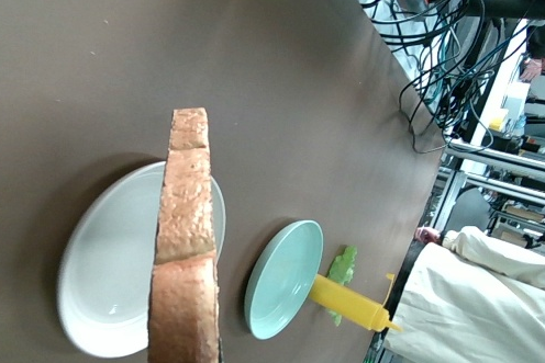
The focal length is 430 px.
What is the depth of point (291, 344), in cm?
83.4
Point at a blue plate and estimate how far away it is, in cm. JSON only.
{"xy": [285, 271], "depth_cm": 68.0}
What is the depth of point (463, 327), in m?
1.646
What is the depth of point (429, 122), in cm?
107.8
